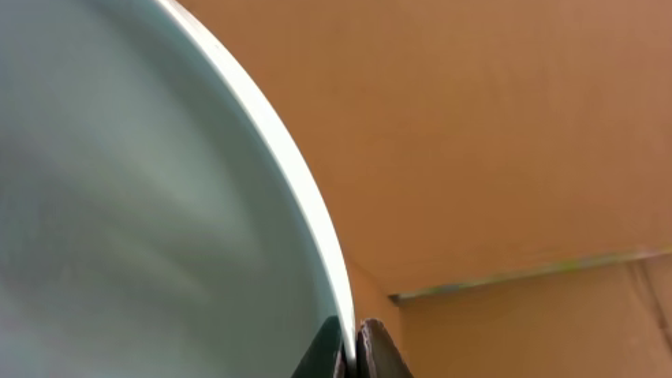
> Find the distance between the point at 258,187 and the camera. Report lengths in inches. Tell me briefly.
The camera is 4.0 in from the point at 258,187.
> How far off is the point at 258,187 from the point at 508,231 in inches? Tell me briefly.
The distance is about 25.9 in.
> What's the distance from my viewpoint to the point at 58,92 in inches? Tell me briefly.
The point at 58,92 sits about 4.4 in away.
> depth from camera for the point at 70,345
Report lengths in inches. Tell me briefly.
The point at 70,345 sits about 5.5 in away.
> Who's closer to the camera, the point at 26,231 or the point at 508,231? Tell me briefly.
Looks like the point at 26,231.
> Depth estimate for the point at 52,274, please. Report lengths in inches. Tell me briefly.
5.2 in.
